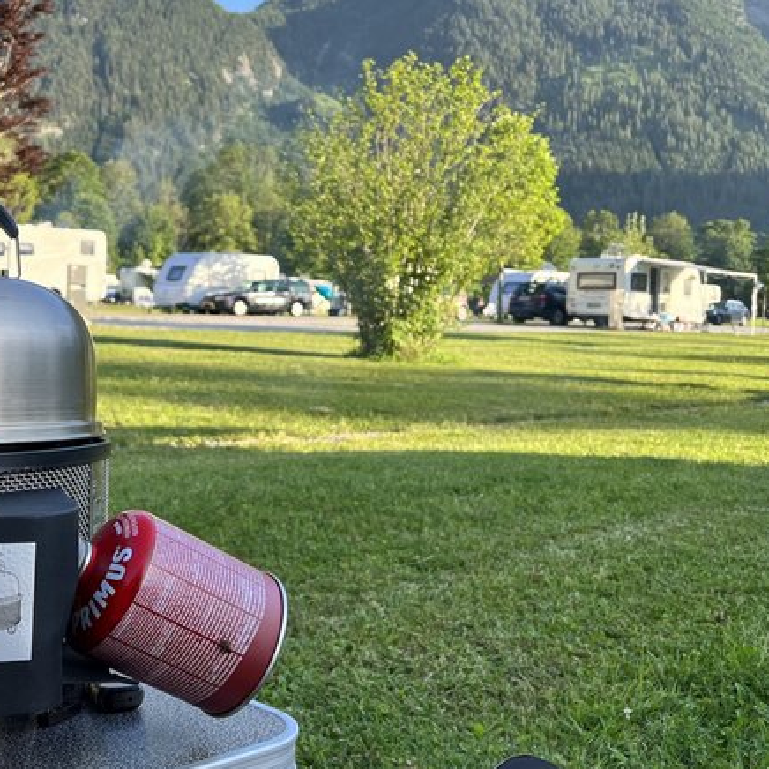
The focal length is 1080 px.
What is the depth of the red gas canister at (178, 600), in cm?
128.6
